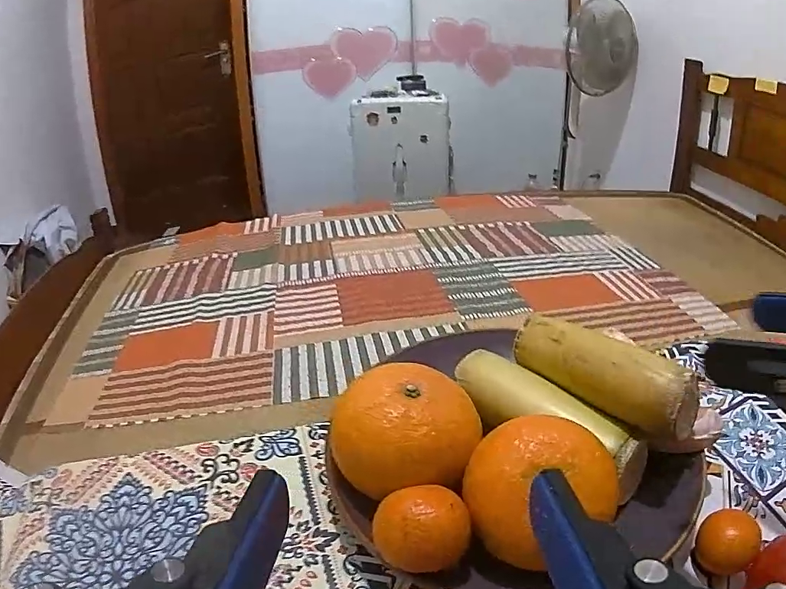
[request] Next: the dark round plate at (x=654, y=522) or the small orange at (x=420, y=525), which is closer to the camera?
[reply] small orange
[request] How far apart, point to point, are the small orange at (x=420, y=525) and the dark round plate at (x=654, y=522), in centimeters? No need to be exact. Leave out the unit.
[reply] 11
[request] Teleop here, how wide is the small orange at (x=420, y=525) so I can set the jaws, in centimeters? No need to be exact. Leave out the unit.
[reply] 4
